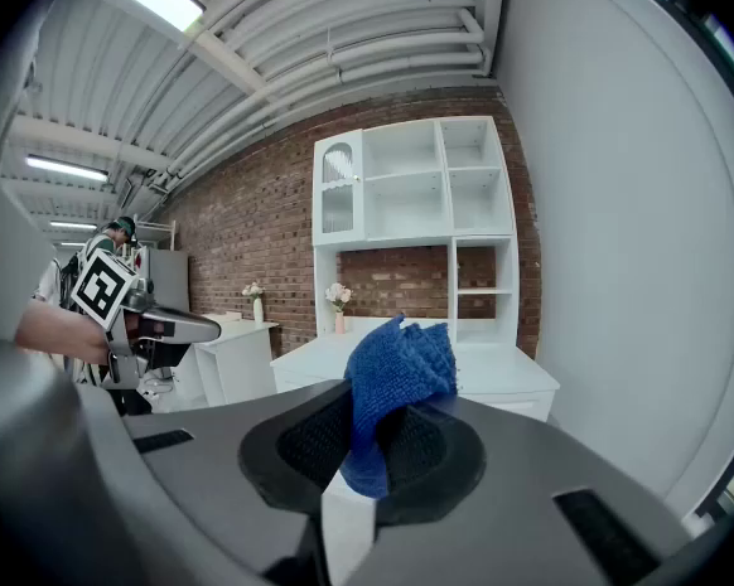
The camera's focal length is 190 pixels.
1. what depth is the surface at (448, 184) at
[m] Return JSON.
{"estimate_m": 0.78}
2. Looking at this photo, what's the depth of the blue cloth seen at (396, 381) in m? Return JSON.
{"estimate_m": 0.07}
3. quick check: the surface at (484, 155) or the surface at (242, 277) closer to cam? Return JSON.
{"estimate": "surface at (484, 155)"}
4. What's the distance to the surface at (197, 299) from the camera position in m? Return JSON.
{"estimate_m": 1.95}
